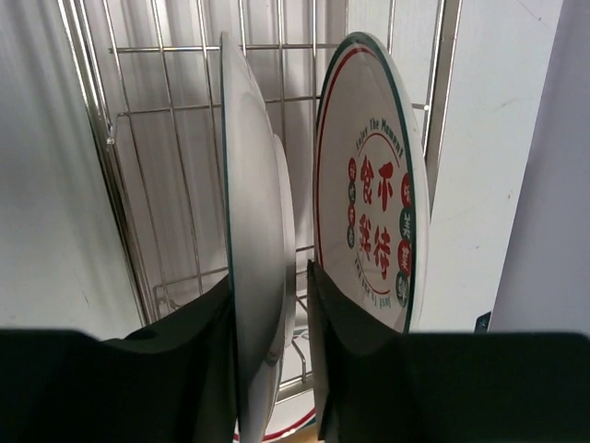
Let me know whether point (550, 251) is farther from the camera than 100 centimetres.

No

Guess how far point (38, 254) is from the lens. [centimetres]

26.9 centimetres

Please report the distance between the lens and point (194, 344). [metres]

0.065 metres

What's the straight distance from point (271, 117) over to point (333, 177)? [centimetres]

7.7 centimetres

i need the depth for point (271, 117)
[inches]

11.7 inches

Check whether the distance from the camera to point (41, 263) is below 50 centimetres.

Yes

